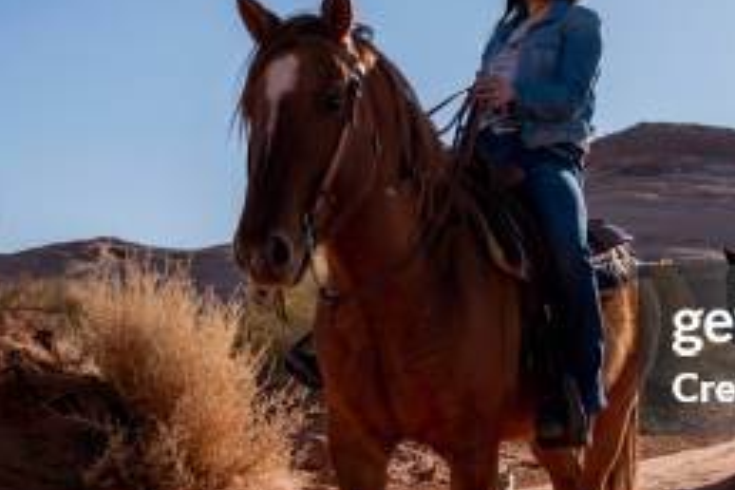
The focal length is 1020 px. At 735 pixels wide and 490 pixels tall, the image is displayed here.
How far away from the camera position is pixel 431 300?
373 cm

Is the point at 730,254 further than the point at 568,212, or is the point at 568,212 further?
the point at 730,254

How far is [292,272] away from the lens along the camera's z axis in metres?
3.01

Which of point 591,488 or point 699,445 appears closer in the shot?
point 591,488

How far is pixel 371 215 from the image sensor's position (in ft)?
12.0

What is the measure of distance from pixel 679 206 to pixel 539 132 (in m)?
54.5

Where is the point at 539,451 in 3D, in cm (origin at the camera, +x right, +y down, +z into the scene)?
(81, 95, 475)

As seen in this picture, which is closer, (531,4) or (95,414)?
(531,4)

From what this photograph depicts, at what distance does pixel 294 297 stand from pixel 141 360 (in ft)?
11.1

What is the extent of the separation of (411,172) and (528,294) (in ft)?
2.67

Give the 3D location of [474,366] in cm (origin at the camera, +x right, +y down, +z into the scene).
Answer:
(40, 44, 378)

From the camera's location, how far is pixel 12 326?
354 inches

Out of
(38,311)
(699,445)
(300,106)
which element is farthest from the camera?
(699,445)

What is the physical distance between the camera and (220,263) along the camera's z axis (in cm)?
5197

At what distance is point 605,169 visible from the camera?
223 ft

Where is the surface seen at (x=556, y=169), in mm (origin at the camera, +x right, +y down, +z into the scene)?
(852, -339, 4487)

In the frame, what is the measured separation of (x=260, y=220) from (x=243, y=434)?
5583 millimetres

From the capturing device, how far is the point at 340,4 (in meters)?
3.52

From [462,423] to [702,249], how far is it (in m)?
47.8

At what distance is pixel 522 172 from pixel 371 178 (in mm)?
1103

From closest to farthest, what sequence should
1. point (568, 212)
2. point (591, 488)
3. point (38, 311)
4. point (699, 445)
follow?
point (568, 212) < point (591, 488) < point (38, 311) < point (699, 445)

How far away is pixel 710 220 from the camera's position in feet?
176

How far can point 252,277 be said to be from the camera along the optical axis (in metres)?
3.00
